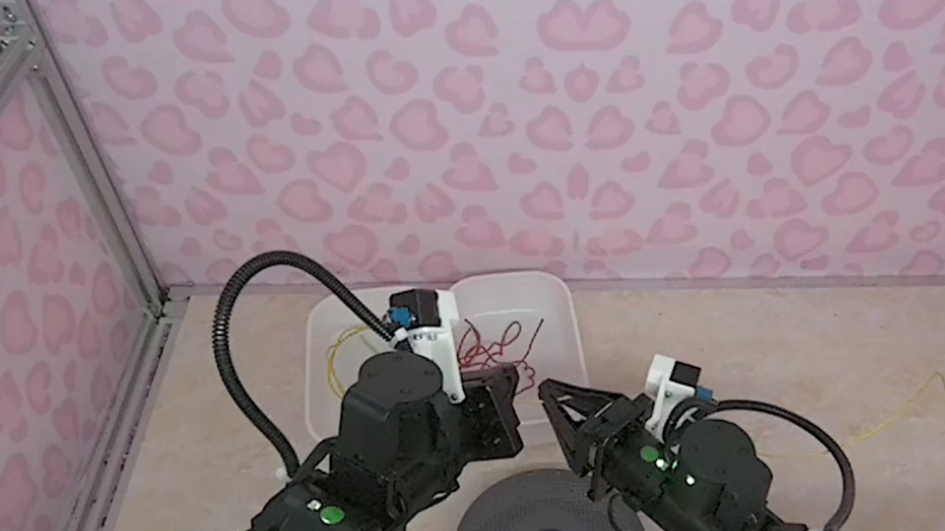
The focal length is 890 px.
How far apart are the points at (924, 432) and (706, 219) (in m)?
0.38
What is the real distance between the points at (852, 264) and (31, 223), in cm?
104.0
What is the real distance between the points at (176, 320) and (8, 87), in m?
0.40
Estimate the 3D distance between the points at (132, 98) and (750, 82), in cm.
72.0
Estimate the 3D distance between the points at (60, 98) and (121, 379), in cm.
37.5
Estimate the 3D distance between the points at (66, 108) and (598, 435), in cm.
73.8
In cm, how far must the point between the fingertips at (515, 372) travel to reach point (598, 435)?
10.3
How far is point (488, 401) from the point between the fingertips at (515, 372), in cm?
10.9
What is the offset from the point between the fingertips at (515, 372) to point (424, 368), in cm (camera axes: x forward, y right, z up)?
-18.1, -5.9, 0.4
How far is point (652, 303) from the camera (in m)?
1.21
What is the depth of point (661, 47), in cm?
100.2
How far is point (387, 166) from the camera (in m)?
1.12
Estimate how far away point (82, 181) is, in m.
1.08
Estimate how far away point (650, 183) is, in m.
1.14
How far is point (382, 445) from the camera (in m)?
0.57
